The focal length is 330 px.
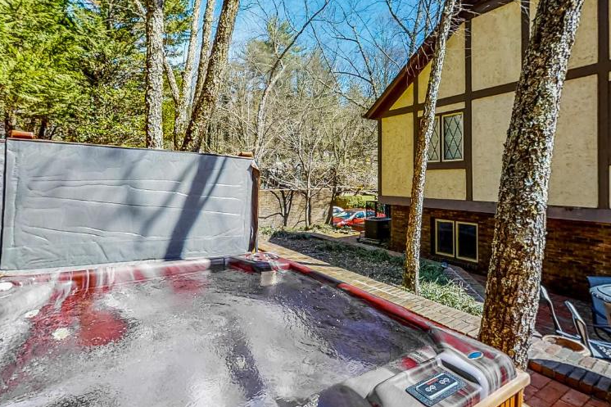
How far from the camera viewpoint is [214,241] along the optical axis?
3.94 metres

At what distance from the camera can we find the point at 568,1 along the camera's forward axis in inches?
87.6

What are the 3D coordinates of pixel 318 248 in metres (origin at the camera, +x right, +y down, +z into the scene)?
(0.28, 1.11, 8.48)

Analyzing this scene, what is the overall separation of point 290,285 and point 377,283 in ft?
6.51

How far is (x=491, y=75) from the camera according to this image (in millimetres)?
6766

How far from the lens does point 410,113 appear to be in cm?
832

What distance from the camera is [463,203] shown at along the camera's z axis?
289 inches

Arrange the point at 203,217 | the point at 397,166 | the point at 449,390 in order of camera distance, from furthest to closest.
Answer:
the point at 397,166
the point at 203,217
the point at 449,390

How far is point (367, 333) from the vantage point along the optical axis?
2522 mm

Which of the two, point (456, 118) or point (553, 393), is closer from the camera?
point (553, 393)

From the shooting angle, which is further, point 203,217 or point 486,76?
point 486,76

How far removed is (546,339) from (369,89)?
10567mm

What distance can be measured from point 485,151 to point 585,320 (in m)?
3.29

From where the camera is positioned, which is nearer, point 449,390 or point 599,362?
point 449,390

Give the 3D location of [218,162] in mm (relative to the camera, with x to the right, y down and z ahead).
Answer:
(-1043, -493, 3798)

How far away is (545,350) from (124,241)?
421cm

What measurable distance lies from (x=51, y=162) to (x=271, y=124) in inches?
403

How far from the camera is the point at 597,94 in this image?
5463 mm

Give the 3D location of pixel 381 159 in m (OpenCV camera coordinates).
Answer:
(2.08, -1.27, 9.31)

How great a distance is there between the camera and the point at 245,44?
12.7 metres

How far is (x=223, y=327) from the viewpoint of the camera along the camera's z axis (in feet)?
9.40

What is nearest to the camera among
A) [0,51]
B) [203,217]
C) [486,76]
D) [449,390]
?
[449,390]

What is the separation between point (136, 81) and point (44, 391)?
8.45m
